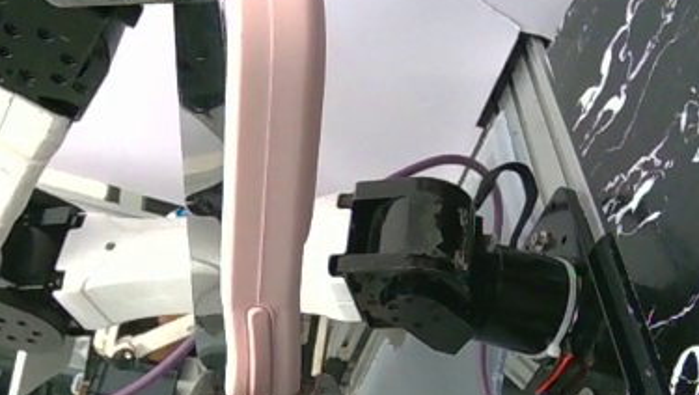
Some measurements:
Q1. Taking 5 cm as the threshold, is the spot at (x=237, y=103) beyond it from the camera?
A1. yes

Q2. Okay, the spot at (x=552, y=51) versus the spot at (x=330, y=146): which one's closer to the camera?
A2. the spot at (x=552, y=51)

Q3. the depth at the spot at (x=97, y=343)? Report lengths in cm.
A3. 52.6 cm

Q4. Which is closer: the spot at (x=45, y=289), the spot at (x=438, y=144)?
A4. the spot at (x=45, y=289)

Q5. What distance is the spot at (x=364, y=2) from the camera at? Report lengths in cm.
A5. 72.7 cm

